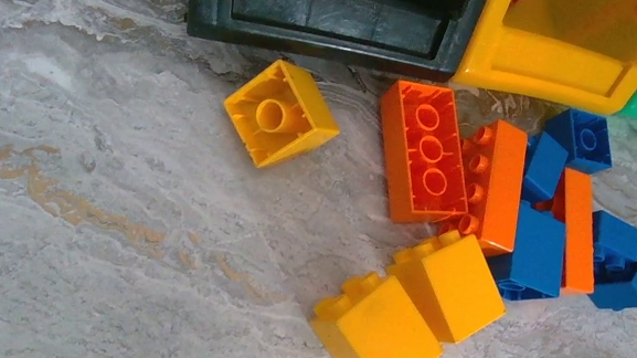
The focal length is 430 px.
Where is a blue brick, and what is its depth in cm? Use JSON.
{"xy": [579, 130], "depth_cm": 25.2}
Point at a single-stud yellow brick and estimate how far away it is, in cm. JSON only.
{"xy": [370, 327], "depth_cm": 16.4}
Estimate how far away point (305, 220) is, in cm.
19.5
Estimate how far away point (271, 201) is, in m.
0.190
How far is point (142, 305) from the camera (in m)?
0.163
